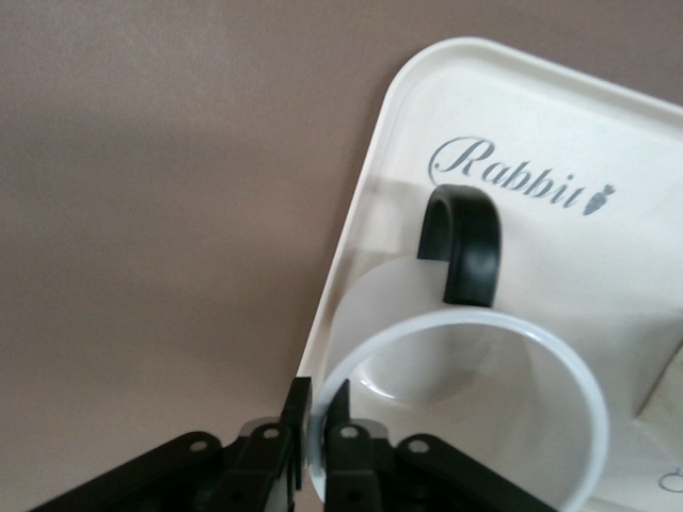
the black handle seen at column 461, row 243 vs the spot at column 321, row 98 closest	The black handle seen at column 461, row 243.
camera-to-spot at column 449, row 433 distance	20.0 cm.
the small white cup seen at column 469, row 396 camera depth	21.4 cm.
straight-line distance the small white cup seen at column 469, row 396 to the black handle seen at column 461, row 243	11.7 cm.
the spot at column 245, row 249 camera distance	20.6 cm.
